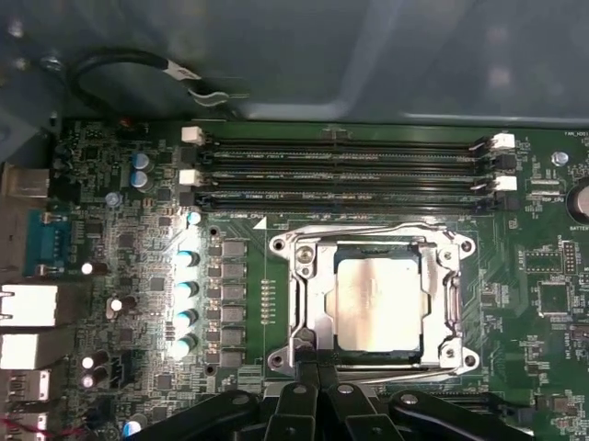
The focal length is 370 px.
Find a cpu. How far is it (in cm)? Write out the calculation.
Pixel: (379, 303)
Endpoints: (326, 304), (422, 304)
Apparent size = 422 - 326 = 96 px
Physical size ≈ 4.7 cm
Depth = focal length · physical size / apparent size = 370 · 4.7 / 96 = 18.1 cm
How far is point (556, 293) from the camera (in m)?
0.19
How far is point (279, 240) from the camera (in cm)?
18.3
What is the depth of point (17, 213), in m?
0.16
